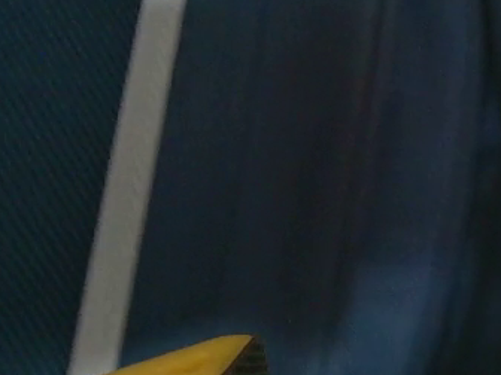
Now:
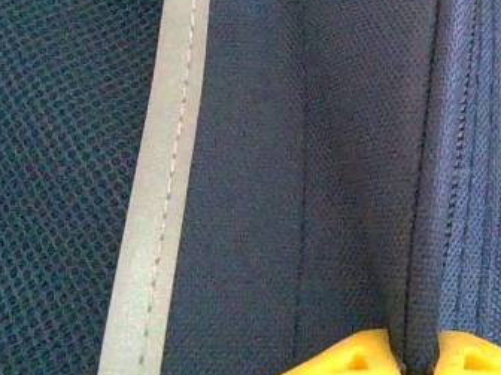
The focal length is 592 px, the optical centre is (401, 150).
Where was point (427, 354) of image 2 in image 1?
on the gripper
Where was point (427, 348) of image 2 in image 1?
on the gripper
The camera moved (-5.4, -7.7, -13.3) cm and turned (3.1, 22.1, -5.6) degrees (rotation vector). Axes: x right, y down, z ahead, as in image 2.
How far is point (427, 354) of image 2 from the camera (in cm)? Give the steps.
Match in image 1: it moves with the camera, so can't triangulate
Depth by eye ~ 8.2 cm
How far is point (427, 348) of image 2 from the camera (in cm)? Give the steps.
Match in image 1: it moves with the camera, so can't triangulate
Depth by eye ~ 8.3 cm
